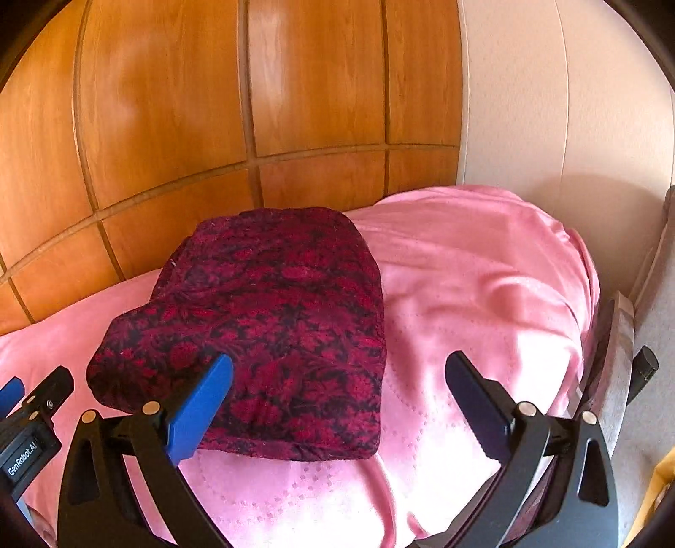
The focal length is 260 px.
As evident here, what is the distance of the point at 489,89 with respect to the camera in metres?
0.63

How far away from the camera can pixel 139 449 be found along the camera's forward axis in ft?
0.14

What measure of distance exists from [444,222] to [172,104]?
61.6 centimetres

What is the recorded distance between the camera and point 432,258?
40.5 cm

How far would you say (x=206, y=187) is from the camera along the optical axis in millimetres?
483

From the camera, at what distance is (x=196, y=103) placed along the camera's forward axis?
15.01 inches

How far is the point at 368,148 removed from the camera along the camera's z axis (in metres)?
0.64

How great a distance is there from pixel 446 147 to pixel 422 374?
0.84m

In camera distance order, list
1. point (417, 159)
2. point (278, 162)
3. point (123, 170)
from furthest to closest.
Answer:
1. point (417, 159)
2. point (278, 162)
3. point (123, 170)

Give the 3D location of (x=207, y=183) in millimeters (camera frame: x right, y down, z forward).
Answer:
(-269, -205, 479)

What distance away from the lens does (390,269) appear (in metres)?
0.38

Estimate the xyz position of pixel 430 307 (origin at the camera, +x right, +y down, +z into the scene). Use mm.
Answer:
(118, 34, 312)

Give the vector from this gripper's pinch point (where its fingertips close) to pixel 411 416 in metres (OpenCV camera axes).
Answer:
(0.064, 0.080, 0.067)

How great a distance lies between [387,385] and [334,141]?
56.7cm

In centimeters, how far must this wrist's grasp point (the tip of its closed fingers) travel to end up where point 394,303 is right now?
20.6

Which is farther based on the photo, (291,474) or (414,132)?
(414,132)

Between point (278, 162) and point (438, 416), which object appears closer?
point (438, 416)

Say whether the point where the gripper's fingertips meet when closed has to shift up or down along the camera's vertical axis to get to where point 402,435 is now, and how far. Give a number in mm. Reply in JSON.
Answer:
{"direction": "down", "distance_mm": 90}

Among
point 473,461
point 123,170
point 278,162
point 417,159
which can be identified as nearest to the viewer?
point 473,461

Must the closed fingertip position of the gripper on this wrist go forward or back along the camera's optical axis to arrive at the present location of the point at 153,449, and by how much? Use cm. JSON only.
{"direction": "back", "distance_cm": 8.4}

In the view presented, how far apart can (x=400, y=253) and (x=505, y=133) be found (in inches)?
29.59

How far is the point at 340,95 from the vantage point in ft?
1.72

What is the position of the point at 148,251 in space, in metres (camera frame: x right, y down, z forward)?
(-0.411, -0.065, 0.468)

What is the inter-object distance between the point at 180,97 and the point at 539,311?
0.73m

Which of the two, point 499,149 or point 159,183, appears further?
point 499,149

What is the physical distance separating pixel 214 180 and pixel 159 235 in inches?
6.68

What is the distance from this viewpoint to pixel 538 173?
2.227 ft
